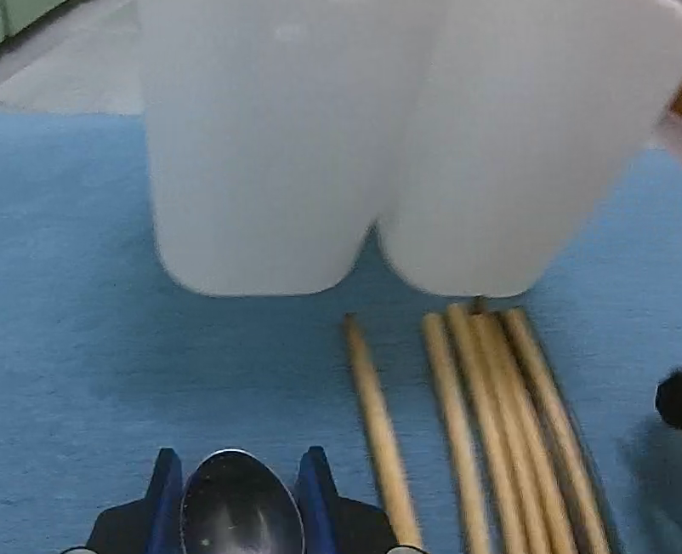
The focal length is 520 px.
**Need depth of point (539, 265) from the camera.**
0.18 metres.

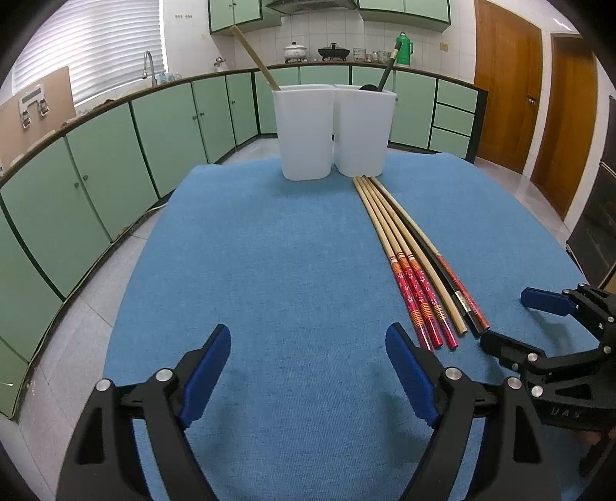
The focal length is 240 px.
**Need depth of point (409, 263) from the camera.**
0.19 metres.

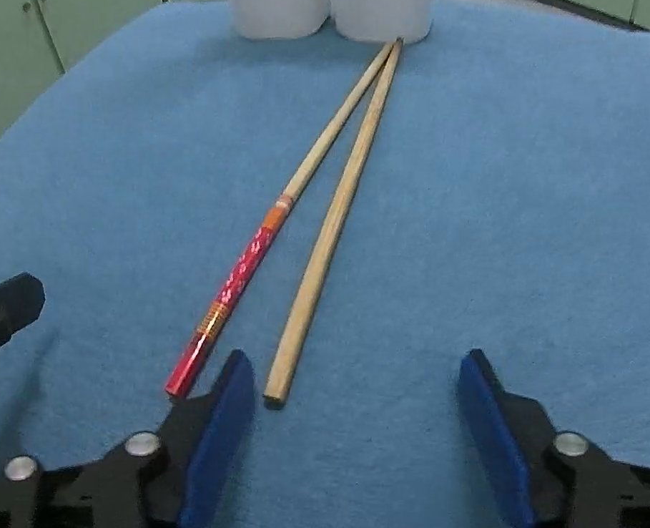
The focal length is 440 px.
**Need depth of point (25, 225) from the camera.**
0.20 metres.

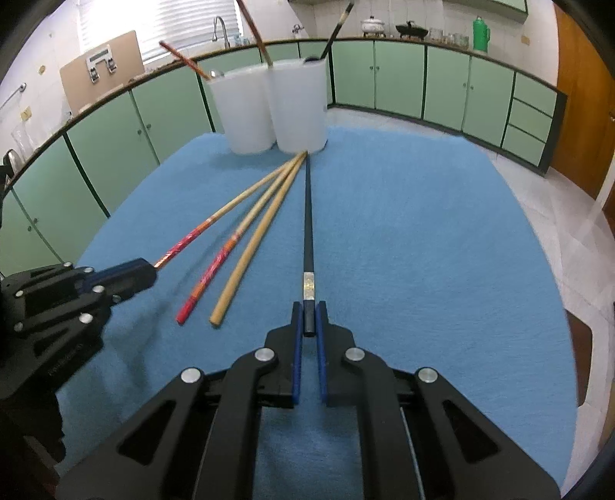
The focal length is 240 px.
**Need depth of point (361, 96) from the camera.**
1.87 metres.

